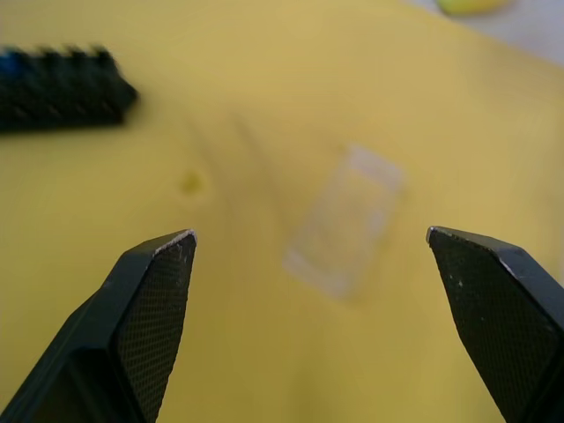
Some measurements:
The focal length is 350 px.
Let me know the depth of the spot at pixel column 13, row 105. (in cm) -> The distance from the camera to the spot at pixel column 13, row 105 is 19 cm.
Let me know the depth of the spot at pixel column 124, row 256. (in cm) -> The distance from the camera to the spot at pixel column 124, row 256 is 7 cm.
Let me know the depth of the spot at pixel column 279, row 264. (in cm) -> The distance from the camera to the spot at pixel column 279, row 264 is 17 cm.
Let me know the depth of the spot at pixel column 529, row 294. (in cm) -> The distance from the camera to the spot at pixel column 529, row 294 is 6 cm.
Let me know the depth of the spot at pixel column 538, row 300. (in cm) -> The distance from the camera to the spot at pixel column 538, row 300 is 6 cm.
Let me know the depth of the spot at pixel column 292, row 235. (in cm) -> The distance from the camera to the spot at pixel column 292, row 235 is 18 cm.
